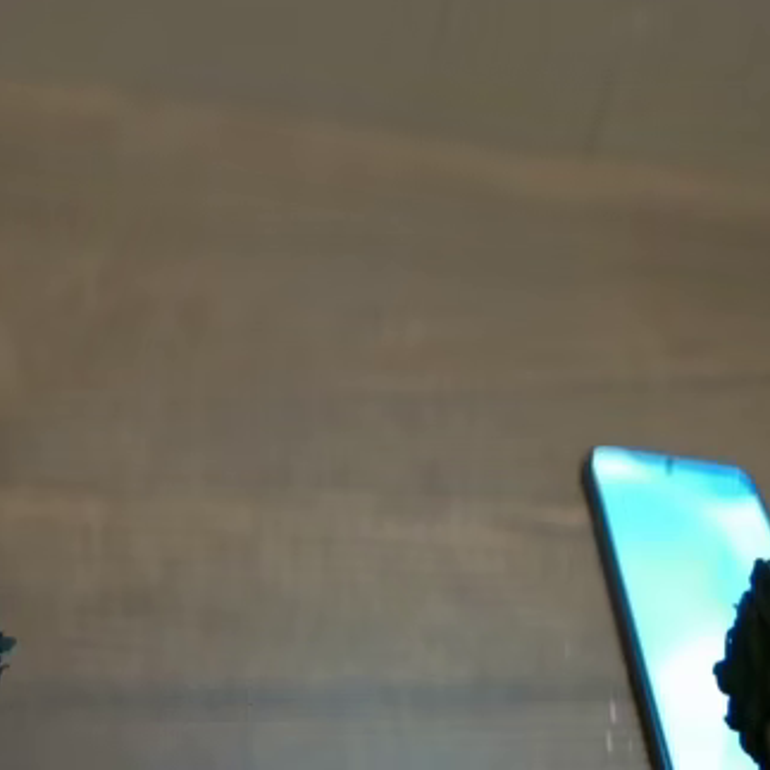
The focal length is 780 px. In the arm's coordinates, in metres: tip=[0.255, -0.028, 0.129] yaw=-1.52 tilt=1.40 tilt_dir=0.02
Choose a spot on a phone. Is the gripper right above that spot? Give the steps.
Phone: pixel (678, 511)
Where the gripper would land: below the image
Offset right in the image ≈ 0.151 m
Offset up in the image ≈ 0.156 m
Image right, in the arm's axes = (cos(yaw), sin(yaw)) = (cos(-1.52), sin(-1.52)) = (0.051, -0.999)
Image up, in the arm's axes = (-sin(yaw), cos(yaw)) = (0.999, 0.051)
Move = offset right × image right + offset up × image up = 0.151 × (0.051, -0.999) + 0.156 × (0.999, 0.051) = (0.164, -0.143) m
New position = tip + move = (0.255, -0.028) + (0.164, -0.143) = (0.419, -0.171) m
Distance to move = √(0.164² + (-0.143)²) = 0.218 m
Lined up (within 0.02 m)? 0.218 ≥ 0.02, so no
